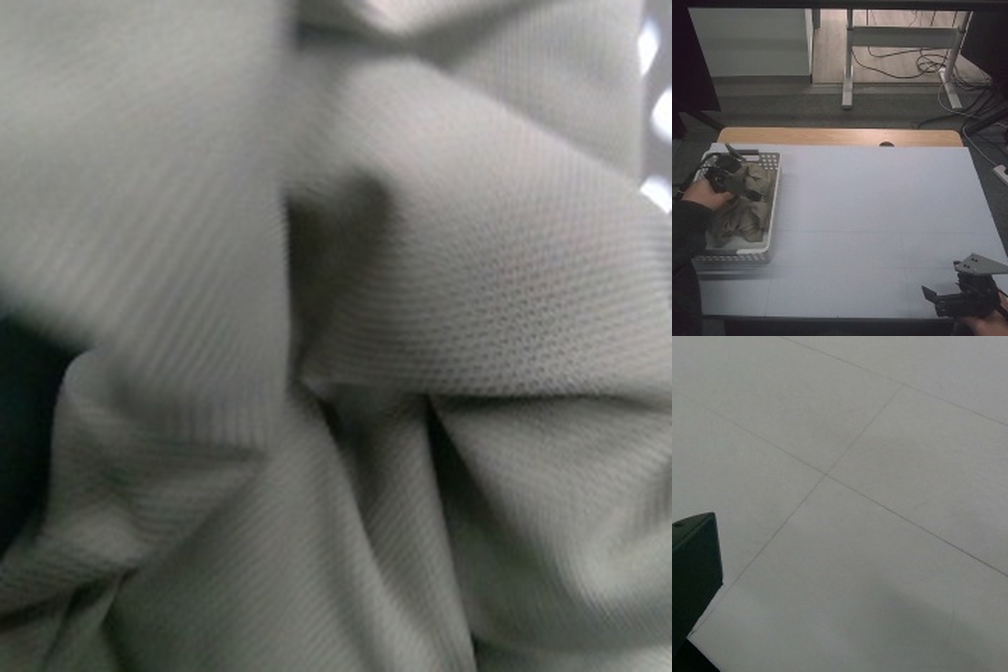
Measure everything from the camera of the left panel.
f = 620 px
i need the depth for the spot at 86,486
It's 7.2 cm away.
Let me know the depth of the spot at 401,506.
It's about 8.3 cm away.
Seen from the camera, which is farther off, the spot at 650,29 or the spot at 117,420?
Probably the spot at 650,29.
